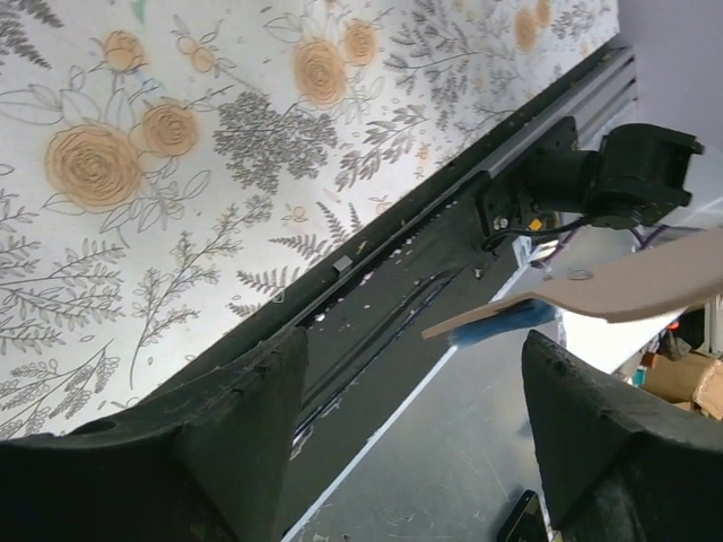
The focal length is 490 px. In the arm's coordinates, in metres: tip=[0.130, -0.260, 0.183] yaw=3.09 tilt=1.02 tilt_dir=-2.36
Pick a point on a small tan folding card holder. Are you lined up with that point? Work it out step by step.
Small tan folding card holder: pixel (643, 285)
Going straight down, the gripper lands at: (176, 269)
Error right in the picture ≈ 0.014 m
Error up in the picture ≈ 0.023 m (as if seen from straight overhead; perspective puts the point's pixel below the landing spot)
Picture right, in the arm's axes = (cos(yaw), sin(yaw)) = (cos(3.09), sin(3.09)) = (-0.999, 0.052)
Picture up, in the arm's axes = (-sin(yaw), cos(yaw)) = (-0.052, -0.999)
Move = error right * picture right + error up * picture up = 0.014 * (-0.999, 0.052) + 0.023 * (-0.052, -0.999) = (-0.015, -0.022) m
Target = tip + move = (0.130, -0.260) + (-0.015, -0.022) = (0.115, -0.282) m
Length of the move = sqrt((-0.015)^2 + (-0.022)^2) = 0.027 m
Lined up (within 0.02 m)? 0.027 >= 0.02, so no
